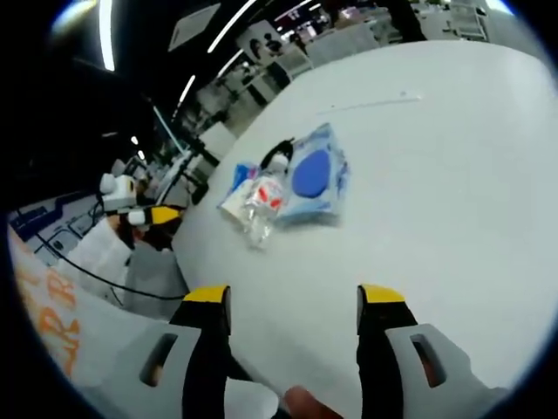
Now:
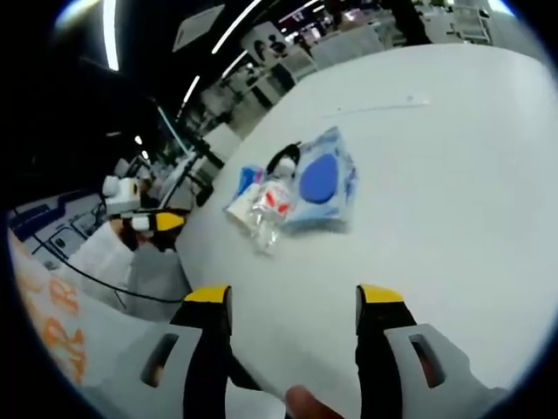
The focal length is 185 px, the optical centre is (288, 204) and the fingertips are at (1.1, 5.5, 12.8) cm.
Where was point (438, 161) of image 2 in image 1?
[431, 155]
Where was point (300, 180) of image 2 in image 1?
[293, 175]
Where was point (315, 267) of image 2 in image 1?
[307, 261]
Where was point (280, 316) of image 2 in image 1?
[274, 311]
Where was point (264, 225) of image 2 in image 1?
[257, 220]
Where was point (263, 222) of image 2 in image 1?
[256, 217]
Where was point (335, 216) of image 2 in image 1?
[327, 210]
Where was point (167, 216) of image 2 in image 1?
[163, 209]
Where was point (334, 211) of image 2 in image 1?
[326, 205]
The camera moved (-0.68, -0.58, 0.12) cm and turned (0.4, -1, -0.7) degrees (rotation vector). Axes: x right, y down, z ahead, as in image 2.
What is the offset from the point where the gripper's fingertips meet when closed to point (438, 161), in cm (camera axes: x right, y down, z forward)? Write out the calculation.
Same point in image 1: (431, 155)
Lens distortion: too large to triangulate
Depth ~ 19.4 cm
Right of the camera ~ 21.4 cm
Down from the camera ~ -6.1 cm
From the fingertips = (right, down, depth) - fingertips = (21.4, -6.1, 19.4) - (1.1, 5.5, 12.8) = (20.3, -11.6, 6.6) cm
Would closing now pinch that exact spot? no
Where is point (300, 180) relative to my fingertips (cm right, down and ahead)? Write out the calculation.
Same point in image 1: (293, 175)
Lens distortion: small
Corrected for the turn = (293, 175) rotated by (-0.4, 1, 0.7) degrees = (297, 176)
Disparity in y = 176 - 180 = -4 px, too small to triangulate
Depth ~ 34.8 cm
Right of the camera ~ 2.3 cm
Down from the camera ~ -4.7 cm
From the fingertips = (right, down, depth) - fingertips = (2.3, -4.7, 34.8) - (1.1, 5.5, 12.8) = (1.2, -10.2, 22.0) cm
Would closing now pinch that exact spot? no
